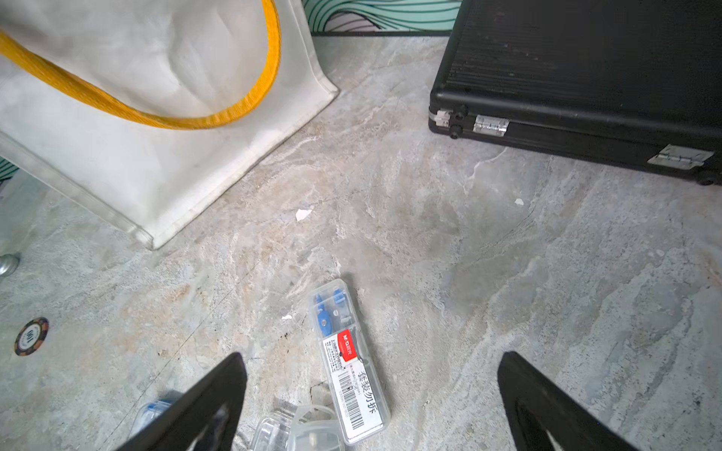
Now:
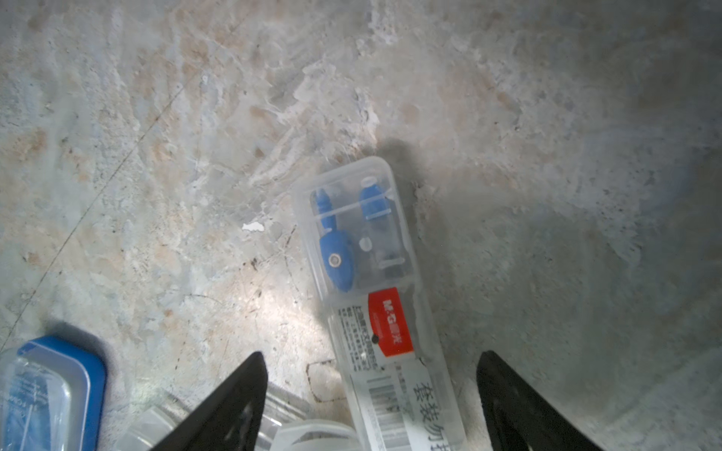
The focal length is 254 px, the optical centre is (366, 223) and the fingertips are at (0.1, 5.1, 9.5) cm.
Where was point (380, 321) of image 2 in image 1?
[342, 345]
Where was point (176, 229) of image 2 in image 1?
[249, 324]
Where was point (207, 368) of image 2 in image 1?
[255, 402]
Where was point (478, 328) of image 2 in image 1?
[389, 350]
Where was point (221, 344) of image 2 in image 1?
[265, 384]
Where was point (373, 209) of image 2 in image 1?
[338, 298]
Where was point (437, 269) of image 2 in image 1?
[369, 324]
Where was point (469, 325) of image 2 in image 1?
[385, 349]
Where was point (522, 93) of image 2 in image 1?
[391, 250]
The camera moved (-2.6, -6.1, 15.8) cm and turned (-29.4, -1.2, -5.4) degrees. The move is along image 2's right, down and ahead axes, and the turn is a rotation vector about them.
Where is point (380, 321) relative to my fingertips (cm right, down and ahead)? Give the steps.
In image 1: (342, 345)
Lens distortion: small, but non-square pixels can throw off triangulation
Estimated depth ~ 10.0 cm
Right of the camera ~ 0.5 cm
Down from the camera ~ 3.6 cm
Offset = (right, down, depth) - fingertips = (0.5, 3.6, 10.0) - (0.1, 5.1, 9.5) = (0.4, -1.5, 0.5) cm
If I closed now, would that point be between the fingertips? maybe
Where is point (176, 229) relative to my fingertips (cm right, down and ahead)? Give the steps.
In image 1: (249, 324)
Lens distortion: small
Without the rotation = (249, 324) rotated by (29.4, 1.2, 5.4) degrees = (259, 178)
Parallax in x = 259 - 176 = 83 px
Pixels from centre = 259 - 366 = -107 px
Depth = (focal length * move right - pixels from centre * move ahead) / parallax = (254 * (-2.6) - (-107) * 15.8) / 83 = (-660.4 - (-1690.6)) / 83 = 1030.2 / 83 = 12.4 cm
Right of the camera = (x - centre x) * depth / focal length = (176 - 366) * 12.4 / 254 = -9.3 cm
Down from the camera = (y - centre y) * depth / focal length = (229 - 223) * 12.4 / 254 = 0.3 cm
Offset = (right, down, depth) - fingertips = (-9.3, 0.3, 12.4) - (0.1, 5.1, 9.5) = (-9.4, -4.8, 2.9) cm
If I closed now, would that point be between the fingertips? no
